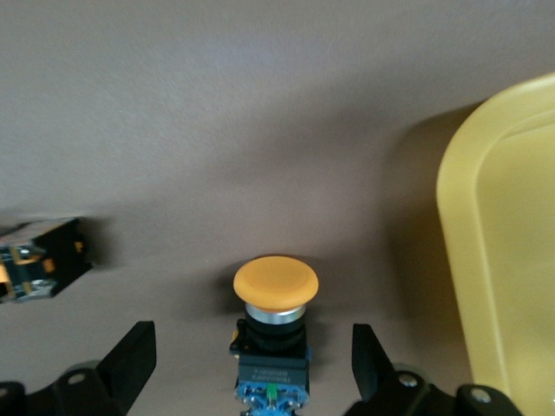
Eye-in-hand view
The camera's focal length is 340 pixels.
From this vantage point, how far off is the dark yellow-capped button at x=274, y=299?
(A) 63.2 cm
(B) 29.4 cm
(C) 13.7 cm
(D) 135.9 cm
C
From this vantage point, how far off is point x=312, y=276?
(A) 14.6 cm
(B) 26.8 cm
A
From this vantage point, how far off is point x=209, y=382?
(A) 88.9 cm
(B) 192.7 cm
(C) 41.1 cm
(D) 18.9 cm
D
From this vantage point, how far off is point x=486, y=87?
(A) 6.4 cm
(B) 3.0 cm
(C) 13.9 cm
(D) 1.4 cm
C
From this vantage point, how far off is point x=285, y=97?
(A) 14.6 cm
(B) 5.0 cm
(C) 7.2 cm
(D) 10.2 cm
A
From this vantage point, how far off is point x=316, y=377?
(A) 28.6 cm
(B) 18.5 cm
B
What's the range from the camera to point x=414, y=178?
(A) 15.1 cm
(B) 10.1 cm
A
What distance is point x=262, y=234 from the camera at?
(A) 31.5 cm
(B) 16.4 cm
B
